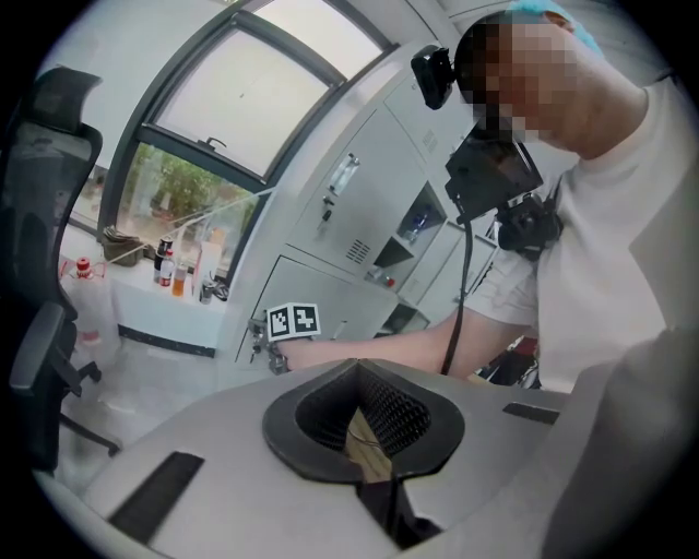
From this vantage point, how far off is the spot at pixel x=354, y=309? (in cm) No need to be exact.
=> 63 centimetres
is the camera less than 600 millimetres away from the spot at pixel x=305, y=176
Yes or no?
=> yes
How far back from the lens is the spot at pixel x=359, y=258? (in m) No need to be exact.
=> 0.52 metres
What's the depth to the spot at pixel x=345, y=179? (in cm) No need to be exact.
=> 37 centimetres
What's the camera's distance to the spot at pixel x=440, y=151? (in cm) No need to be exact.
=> 47 centimetres
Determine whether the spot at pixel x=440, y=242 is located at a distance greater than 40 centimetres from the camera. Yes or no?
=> yes
